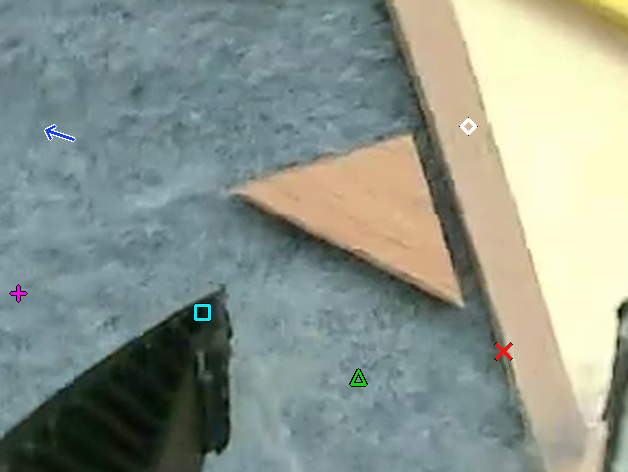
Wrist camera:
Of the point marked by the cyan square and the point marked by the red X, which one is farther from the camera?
The point marked by the red X.
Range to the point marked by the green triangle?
19.6 centimetres.
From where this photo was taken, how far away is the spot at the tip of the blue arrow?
18.5 centimetres.
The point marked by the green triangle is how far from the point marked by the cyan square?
7.9 centimetres.
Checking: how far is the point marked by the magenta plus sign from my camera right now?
19.1 centimetres.
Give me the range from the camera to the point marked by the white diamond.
17.8 centimetres.
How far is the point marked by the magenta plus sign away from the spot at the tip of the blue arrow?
3.3 centimetres.
